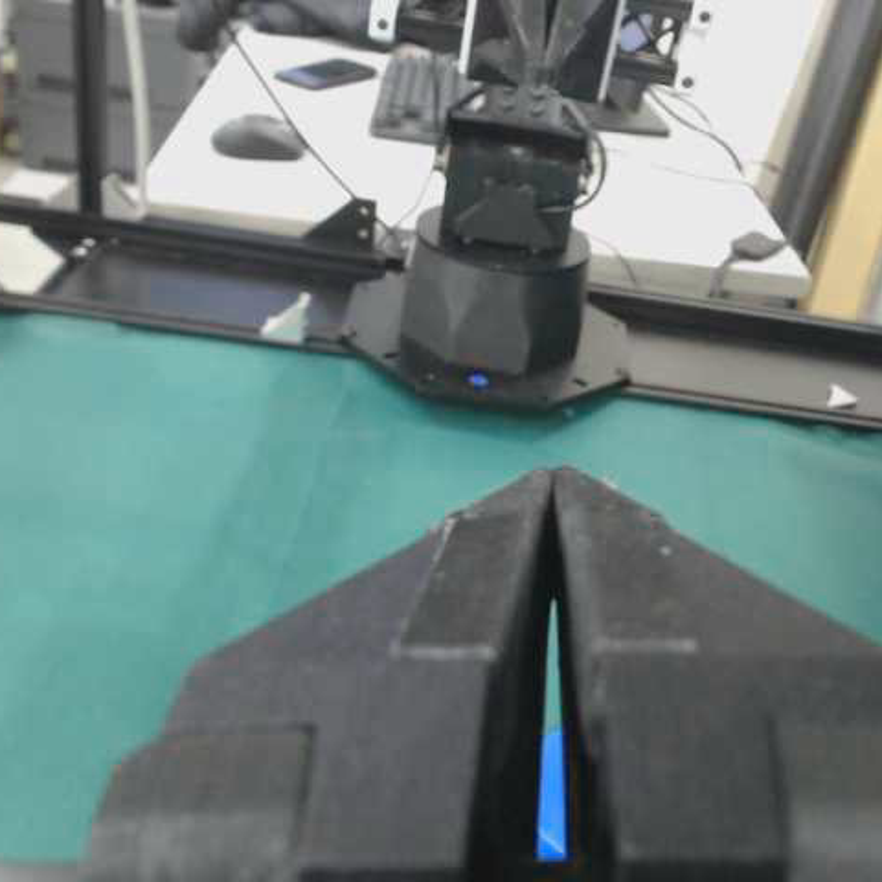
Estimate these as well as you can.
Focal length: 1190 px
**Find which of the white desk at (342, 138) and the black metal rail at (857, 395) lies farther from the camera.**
the white desk

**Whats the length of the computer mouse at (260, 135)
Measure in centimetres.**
roughly 8 centimeters

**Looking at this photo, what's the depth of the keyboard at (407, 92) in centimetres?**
roughly 138 centimeters

